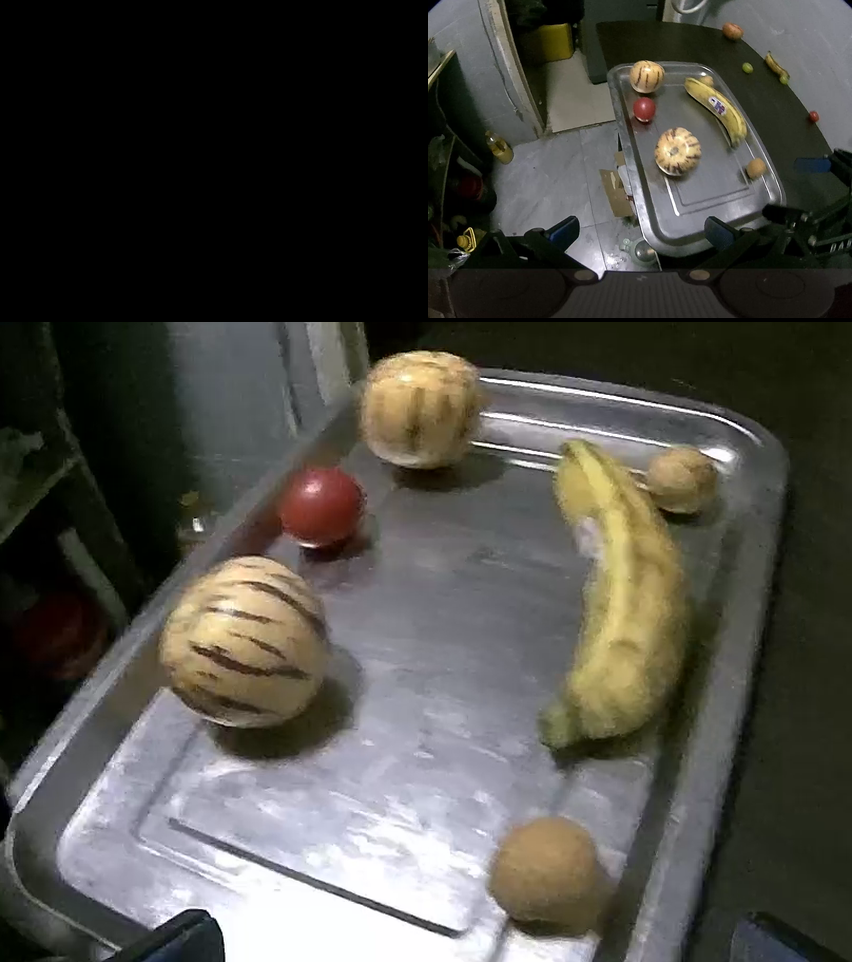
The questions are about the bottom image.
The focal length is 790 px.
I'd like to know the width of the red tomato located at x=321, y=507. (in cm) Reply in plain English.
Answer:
Maybe 3.1 centimeters.
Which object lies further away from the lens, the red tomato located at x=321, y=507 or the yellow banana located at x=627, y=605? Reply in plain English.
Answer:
My answer is the red tomato.
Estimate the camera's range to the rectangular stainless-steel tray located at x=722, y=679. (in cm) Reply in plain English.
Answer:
Maybe 23.3 centimeters.
